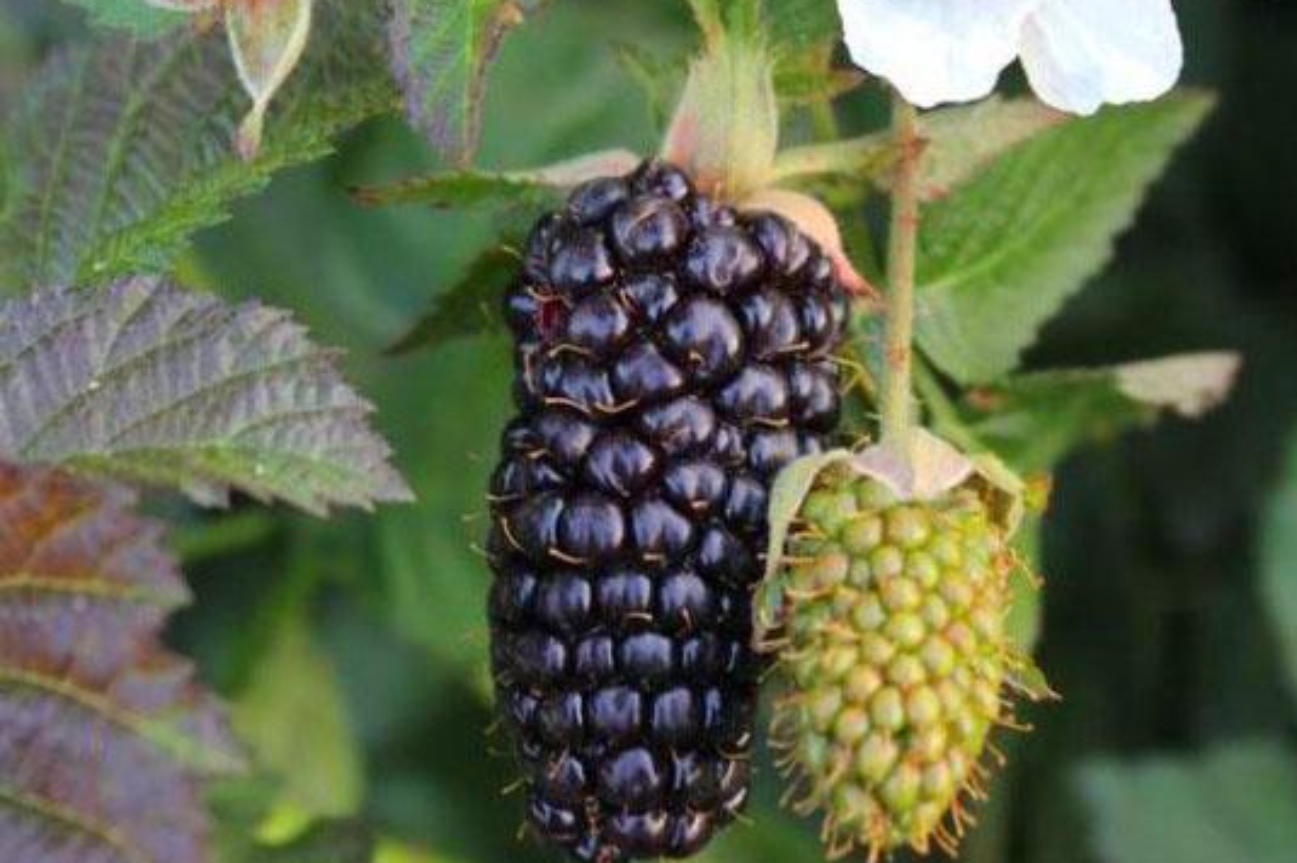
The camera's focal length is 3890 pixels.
- the plant stem at (900, 279) depth estimate: 9 inches
- distance from camera to the green unripe blackberry at (890, 660): 9 inches
- nearer of the spot at (626, 592) and the spot at (10, 209): the spot at (626, 592)
- lens-to-spot at (1026, 207) distance: 10 inches
- estimated depth of the spot at (706, 505): 9 inches
